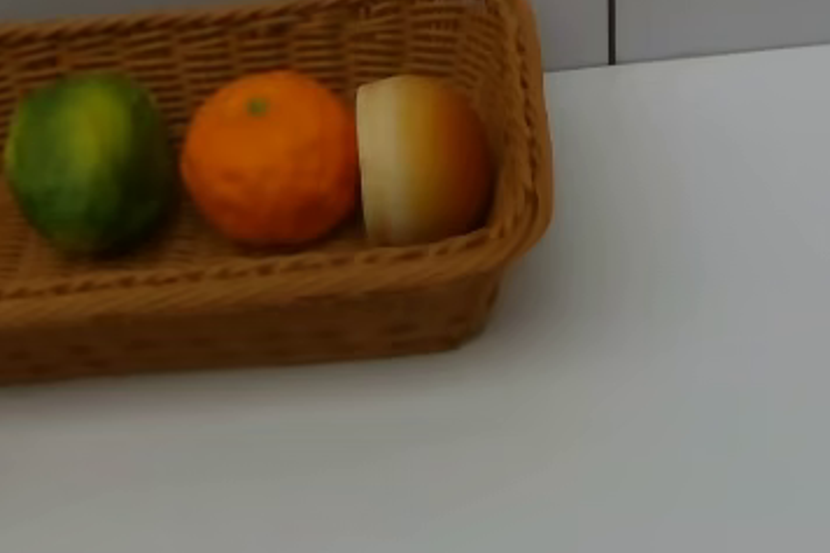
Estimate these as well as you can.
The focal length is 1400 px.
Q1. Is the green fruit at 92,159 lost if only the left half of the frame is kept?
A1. no

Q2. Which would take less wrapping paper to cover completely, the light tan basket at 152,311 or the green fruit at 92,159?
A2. the green fruit

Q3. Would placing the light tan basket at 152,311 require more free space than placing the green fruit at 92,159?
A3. yes

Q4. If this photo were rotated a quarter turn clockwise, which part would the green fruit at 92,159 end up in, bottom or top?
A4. top

